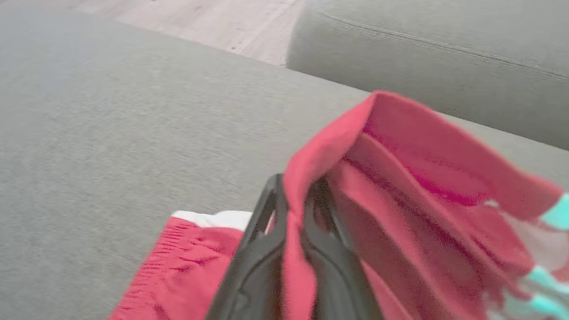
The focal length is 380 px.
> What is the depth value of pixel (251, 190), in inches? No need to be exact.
11 in
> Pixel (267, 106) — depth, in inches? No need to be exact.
14 in
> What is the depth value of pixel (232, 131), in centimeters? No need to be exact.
32 cm
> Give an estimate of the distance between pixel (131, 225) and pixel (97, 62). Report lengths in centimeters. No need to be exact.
23 cm
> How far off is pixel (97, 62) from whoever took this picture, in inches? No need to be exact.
16 in
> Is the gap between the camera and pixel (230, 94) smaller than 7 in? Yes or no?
no
